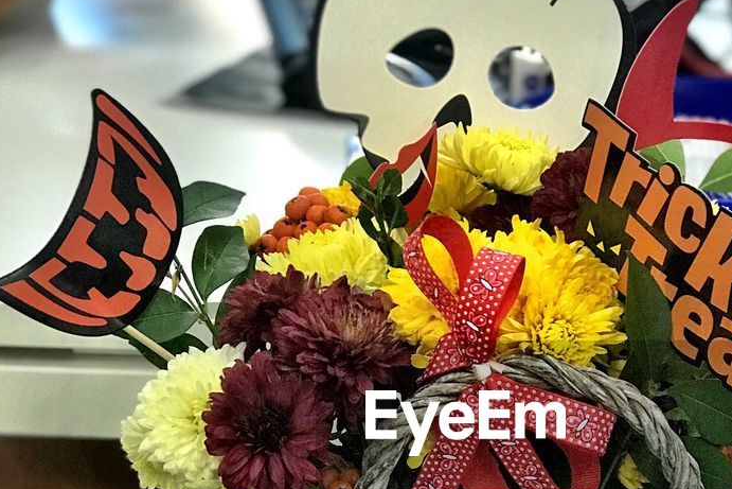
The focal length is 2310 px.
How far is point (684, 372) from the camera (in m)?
1.059
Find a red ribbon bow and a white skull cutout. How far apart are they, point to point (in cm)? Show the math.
Red ribbon bow: at (472, 450), depth ≈ 103.9 cm
White skull cutout: at (478, 32), depth ≈ 116.8 cm
Offset across the image ≈ 20.9 cm
Depth offset = 116.8 − 103.9 = 12.9 cm
Distance = √(offset across the image² + depth offset²) = √(20.9² + 12.9²) = 24.6 cm
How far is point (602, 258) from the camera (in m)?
1.058
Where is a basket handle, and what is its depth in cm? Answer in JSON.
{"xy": [569, 385], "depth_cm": 103.3}
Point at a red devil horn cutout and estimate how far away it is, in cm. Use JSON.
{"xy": [665, 123], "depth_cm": 109.3}
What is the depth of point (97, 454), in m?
1.511
